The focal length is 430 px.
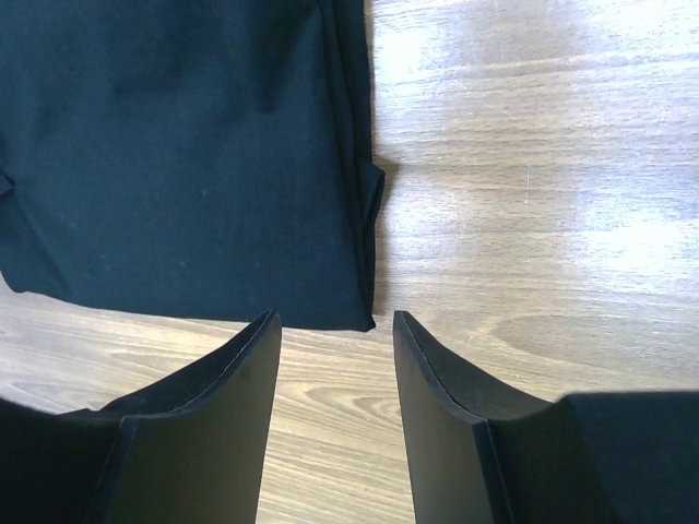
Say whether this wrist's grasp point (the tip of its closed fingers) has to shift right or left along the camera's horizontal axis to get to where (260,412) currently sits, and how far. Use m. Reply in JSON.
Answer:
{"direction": "left", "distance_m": 0.019}

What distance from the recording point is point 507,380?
0.234 meters

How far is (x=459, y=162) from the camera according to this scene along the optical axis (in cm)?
19.6

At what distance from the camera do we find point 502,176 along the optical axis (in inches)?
7.53

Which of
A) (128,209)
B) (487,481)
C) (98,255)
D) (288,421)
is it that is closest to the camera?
(487,481)

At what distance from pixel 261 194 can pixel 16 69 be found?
0.544ft

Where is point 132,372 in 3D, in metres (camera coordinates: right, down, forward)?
(-0.189, 0.093, 0.365)

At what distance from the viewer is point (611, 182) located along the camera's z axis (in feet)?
0.580

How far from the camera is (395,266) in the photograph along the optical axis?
0.755 ft

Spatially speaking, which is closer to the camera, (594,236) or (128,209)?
(594,236)

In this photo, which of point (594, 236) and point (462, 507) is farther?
point (594, 236)

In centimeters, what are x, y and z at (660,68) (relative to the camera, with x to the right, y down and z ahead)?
(11.3, -7.2, 15.6)

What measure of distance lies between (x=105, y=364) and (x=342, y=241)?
28.5 centimetres

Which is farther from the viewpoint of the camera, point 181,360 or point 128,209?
point 181,360

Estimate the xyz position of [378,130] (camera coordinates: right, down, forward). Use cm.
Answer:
(1.2, -6.3, 20.3)

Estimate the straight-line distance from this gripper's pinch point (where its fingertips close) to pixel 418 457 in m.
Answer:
0.061

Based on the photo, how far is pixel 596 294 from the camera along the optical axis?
197mm

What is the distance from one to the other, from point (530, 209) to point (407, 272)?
0.225 feet

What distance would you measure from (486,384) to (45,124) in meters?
0.288

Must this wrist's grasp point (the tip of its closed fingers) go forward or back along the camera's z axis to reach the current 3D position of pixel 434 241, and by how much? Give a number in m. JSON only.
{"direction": "forward", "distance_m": 0.067}

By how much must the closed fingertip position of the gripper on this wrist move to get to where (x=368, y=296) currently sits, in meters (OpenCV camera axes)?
(0.015, -0.002, 0.083)

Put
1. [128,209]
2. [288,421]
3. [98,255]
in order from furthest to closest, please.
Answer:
[288,421]
[98,255]
[128,209]

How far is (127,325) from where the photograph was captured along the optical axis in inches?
13.37

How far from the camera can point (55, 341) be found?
1.284 ft

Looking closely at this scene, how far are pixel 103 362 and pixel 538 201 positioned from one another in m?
0.374

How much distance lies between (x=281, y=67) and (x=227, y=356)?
14.0 centimetres

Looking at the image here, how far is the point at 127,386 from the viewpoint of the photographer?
0.378 metres
